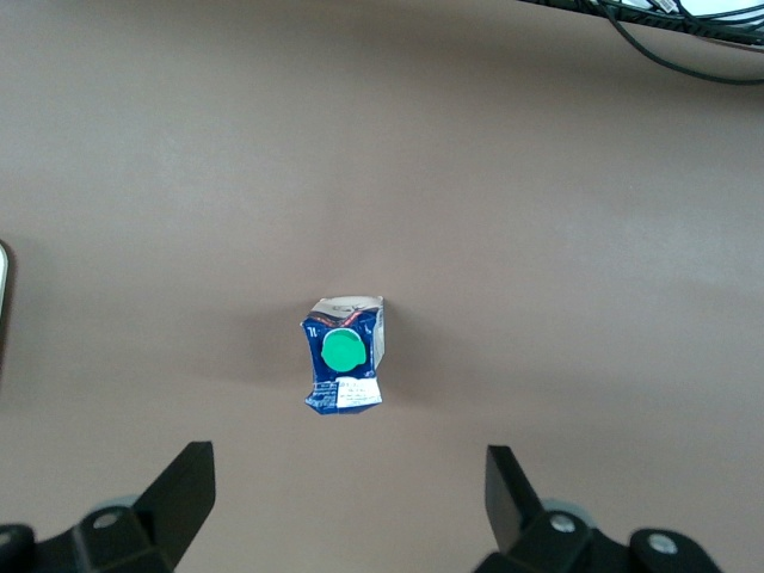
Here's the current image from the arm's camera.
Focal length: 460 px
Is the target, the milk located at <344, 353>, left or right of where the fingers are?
Left
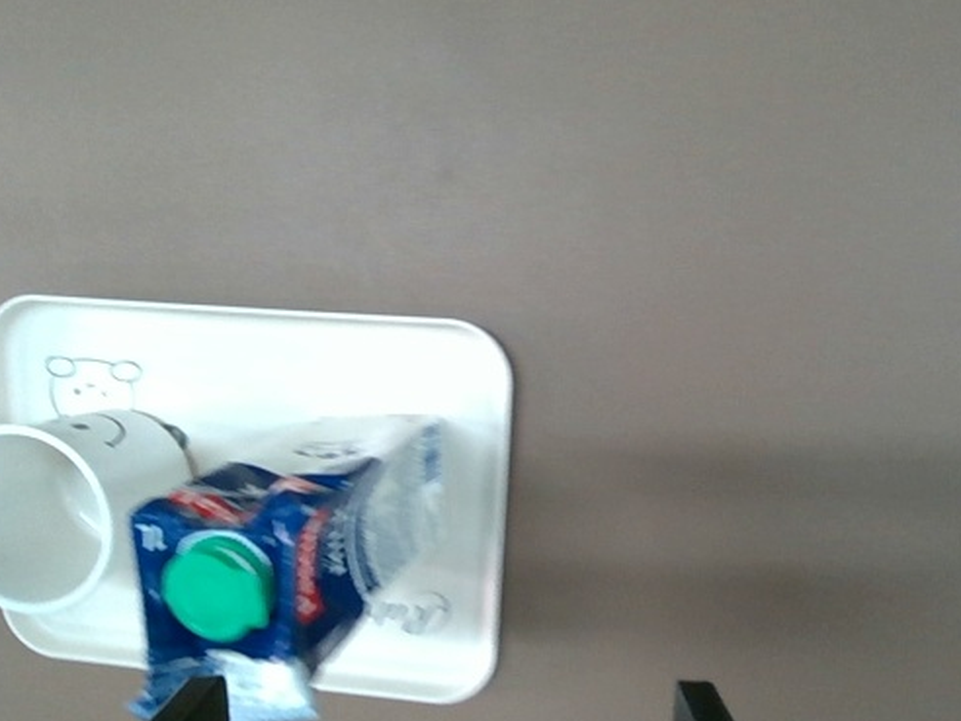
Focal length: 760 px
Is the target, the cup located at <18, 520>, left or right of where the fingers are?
Left
